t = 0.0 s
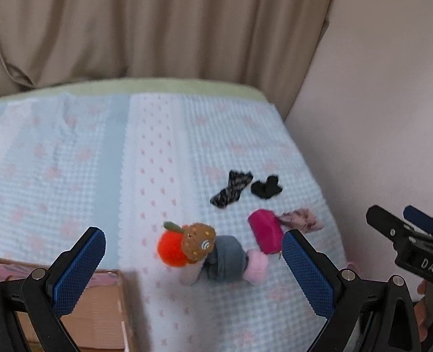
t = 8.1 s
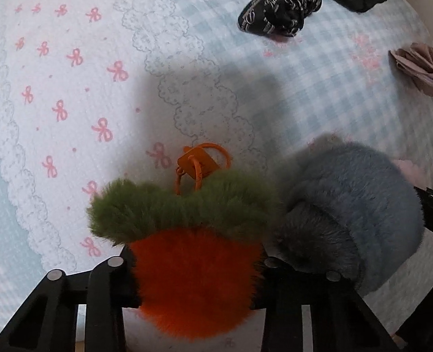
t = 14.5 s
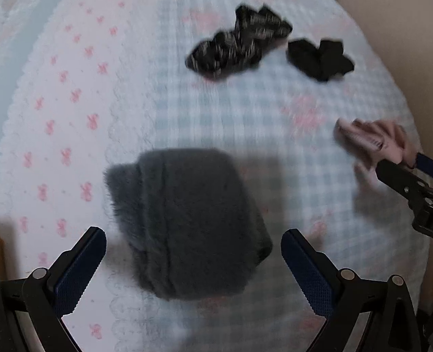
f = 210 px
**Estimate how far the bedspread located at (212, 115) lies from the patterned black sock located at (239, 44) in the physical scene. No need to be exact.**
8cm.

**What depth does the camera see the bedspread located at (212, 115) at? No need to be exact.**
18cm.

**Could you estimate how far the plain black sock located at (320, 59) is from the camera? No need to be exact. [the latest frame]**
20cm.

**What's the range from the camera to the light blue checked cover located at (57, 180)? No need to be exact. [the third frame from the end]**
47cm.

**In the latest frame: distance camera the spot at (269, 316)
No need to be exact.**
14cm.

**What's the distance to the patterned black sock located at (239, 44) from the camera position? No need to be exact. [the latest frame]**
18cm.

